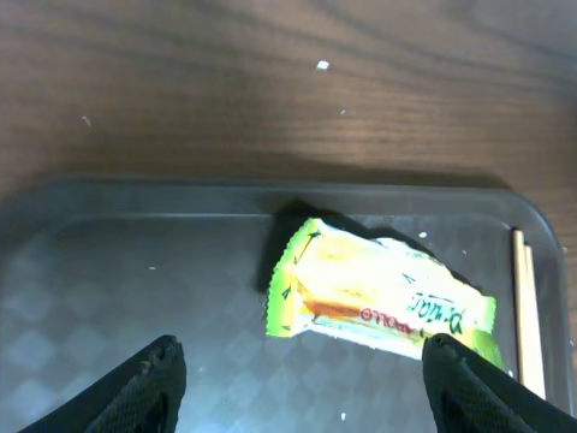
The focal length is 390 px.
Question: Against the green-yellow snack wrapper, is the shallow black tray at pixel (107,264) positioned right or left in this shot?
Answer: left

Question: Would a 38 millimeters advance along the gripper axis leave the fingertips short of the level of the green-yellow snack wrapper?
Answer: Yes

